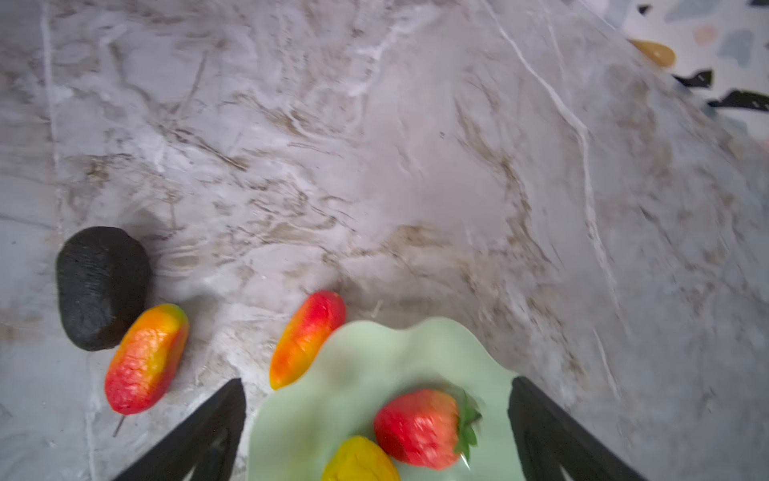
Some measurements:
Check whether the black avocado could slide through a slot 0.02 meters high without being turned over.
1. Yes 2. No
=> 2
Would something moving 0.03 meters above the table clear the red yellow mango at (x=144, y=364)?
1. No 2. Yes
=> 1
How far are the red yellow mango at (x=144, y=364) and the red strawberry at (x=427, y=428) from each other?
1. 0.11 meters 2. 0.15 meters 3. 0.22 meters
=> 3
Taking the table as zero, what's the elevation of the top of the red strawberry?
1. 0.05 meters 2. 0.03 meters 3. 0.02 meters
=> 1
